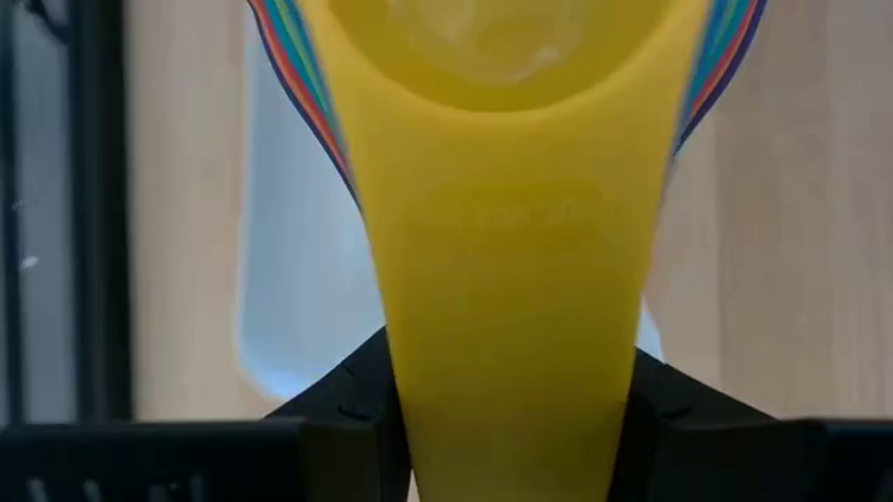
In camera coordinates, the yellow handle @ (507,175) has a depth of five centimetres.
